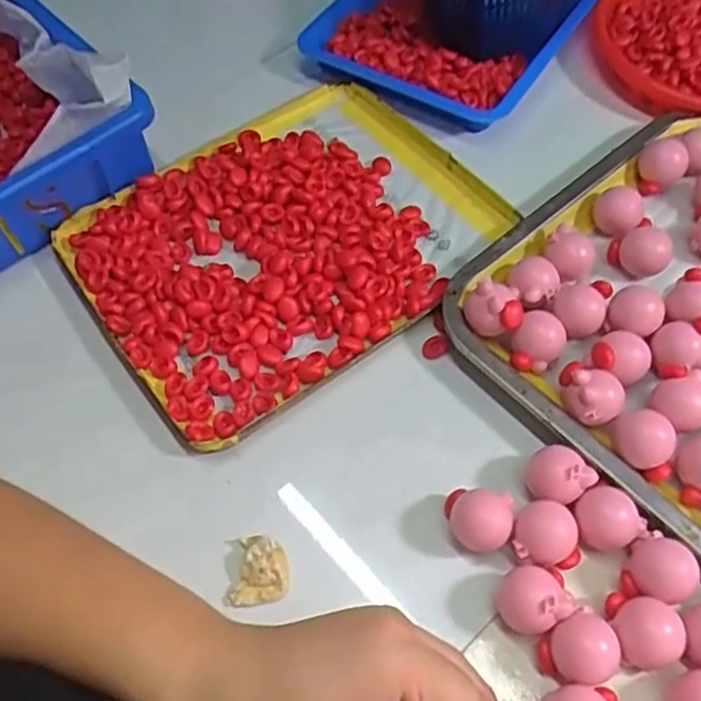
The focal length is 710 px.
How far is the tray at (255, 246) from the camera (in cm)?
45.3
